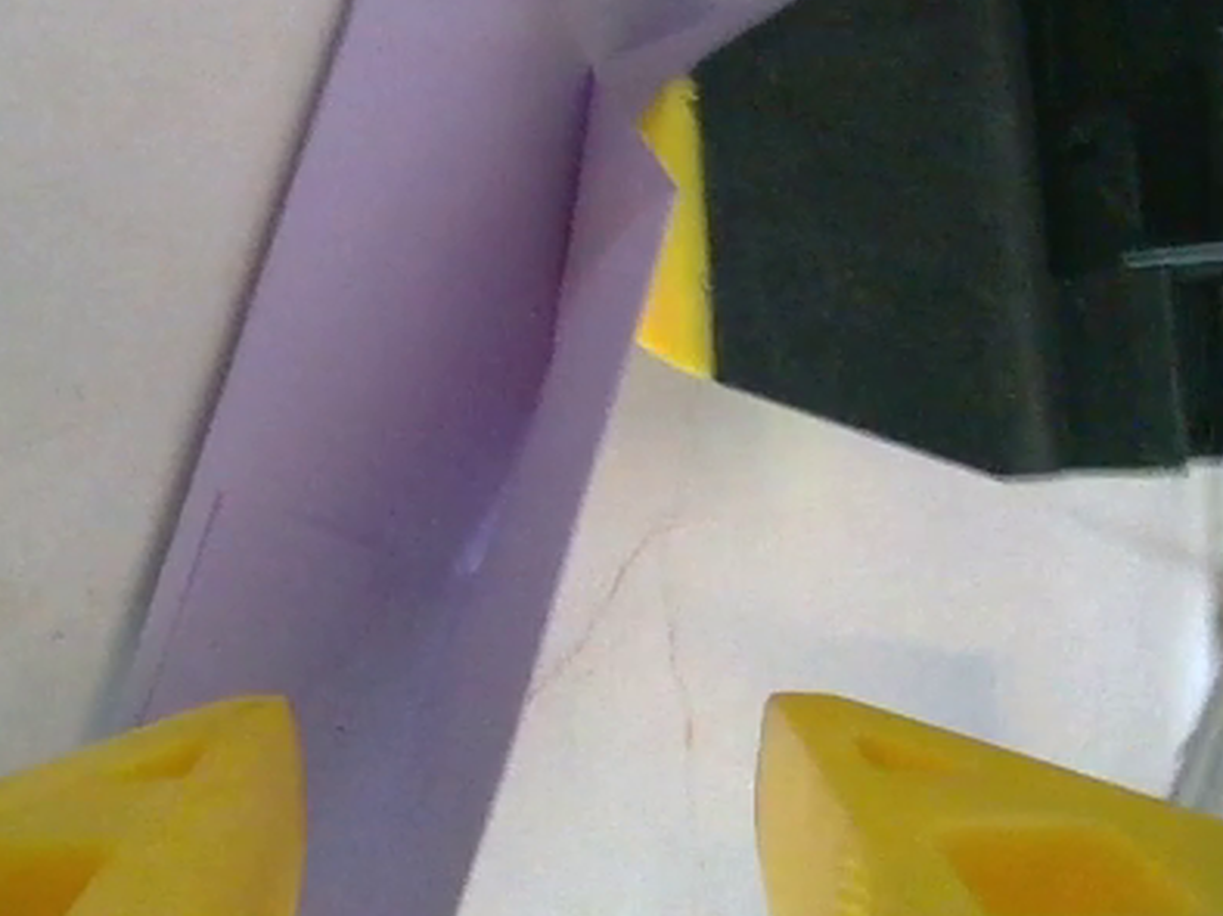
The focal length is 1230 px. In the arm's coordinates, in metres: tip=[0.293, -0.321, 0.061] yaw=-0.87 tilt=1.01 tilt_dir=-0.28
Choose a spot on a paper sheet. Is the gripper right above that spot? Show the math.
Paper sheet: at (414, 371)
Where the gripper would land: (175, 671)
Gap right in the image ≈ 0.034 m
Gap up in the image ≈ 0.029 m
Image right, in the arm's axes = (cos(yaw), sin(yaw)) = (cos(-0.87), sin(-0.87)) = (0.645, -0.764)
Image up, in the arm's axes = (-sin(yaw), cos(yaw)) = (0.764, 0.645)
Move = gap right · image right + gap up · image up = 0.034 · (0.645, -0.764) + 0.029 · (0.764, 0.645) = (0.044, -0.007) m
Goal = tip + move = (0.293, -0.321) + (0.044, -0.007) = (0.337, -0.328) m
Distance to move = √(0.044² + (-0.007)²) = 0.045 m
Lined up (within 0.02 m)? 0.045 ≥ 0.02, so no
